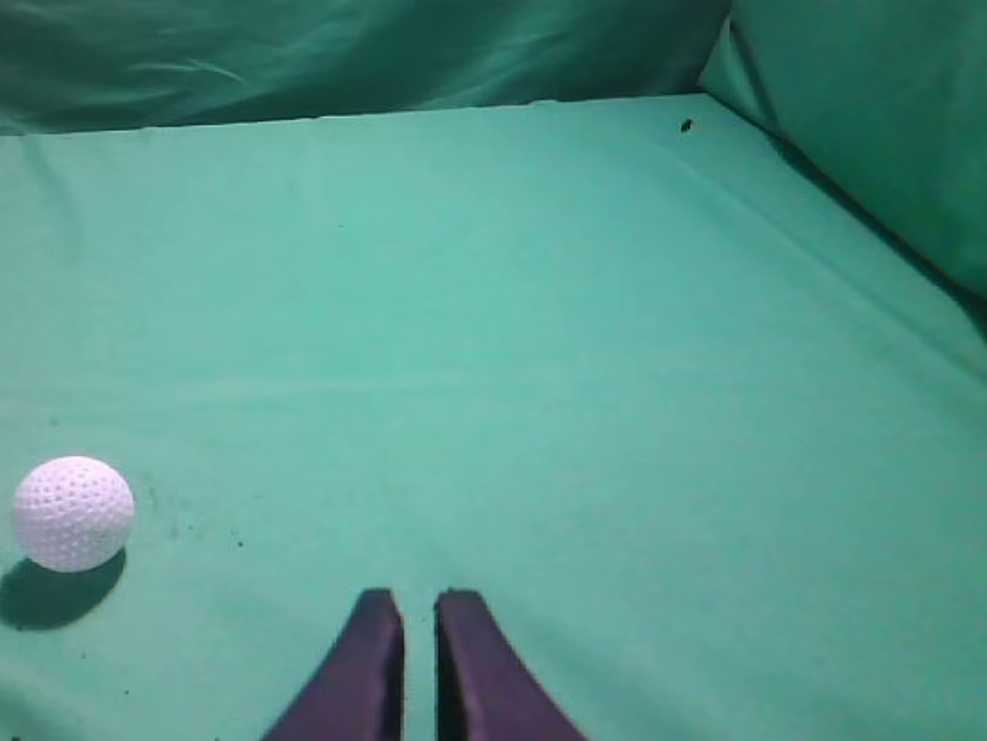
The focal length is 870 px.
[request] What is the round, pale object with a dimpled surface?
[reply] A dimpled ball.
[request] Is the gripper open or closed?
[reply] Slightly open, nearly closed.
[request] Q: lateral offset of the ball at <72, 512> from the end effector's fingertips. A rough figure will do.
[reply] 110 millimetres left
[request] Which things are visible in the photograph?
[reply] The photograph shows a pale dimpled ball, a green surface with green material behind and beside it, a few dark specks, and the tips of a gripper.
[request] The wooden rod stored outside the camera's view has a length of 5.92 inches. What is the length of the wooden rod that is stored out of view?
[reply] The wooden rod has a length of 5.92 inches.
